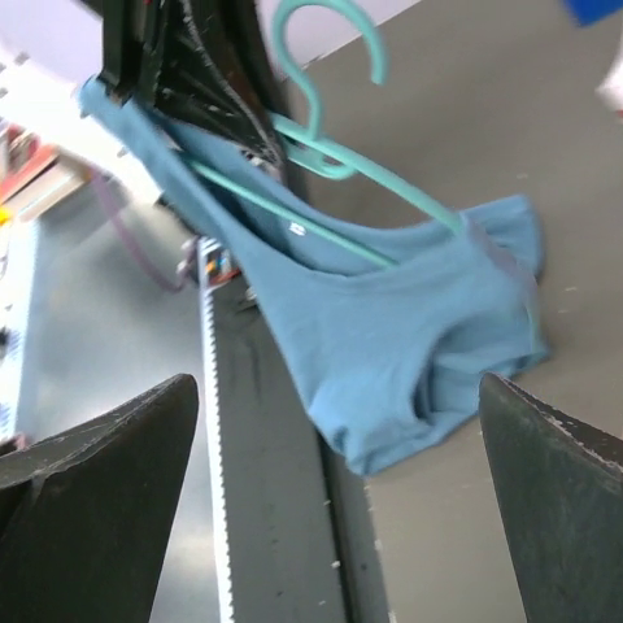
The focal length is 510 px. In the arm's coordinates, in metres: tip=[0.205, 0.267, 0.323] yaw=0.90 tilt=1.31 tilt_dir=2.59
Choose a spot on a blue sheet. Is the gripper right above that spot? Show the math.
Blue sheet: pixel (390, 349)
Going straight down, the gripper lands at: (500, 480)
Error right in the picture ≈ -0.069 m
Error up in the picture ≈ 0.102 m
Picture right, in the arm's axes = (cos(yaw), sin(yaw)) = (cos(0.90), sin(0.90)) = (0.622, 0.783)
Picture up, in the arm's axes = (-sin(yaw), cos(yaw)) = (-0.783, 0.622)
Move = error right × picture right + error up × picture up = -0.069 × (0.622, 0.783) + 0.102 × (-0.783, 0.622) = (-0.123, 0.009) m
Goal = tip + move = (0.205, 0.267) + (-0.123, 0.009) = (0.082, 0.276) m
Length of the move = √((-0.123)² + 0.009²) = 0.123 m
Lined up (within 0.02 m)? 0.123 ≥ 0.02, so no
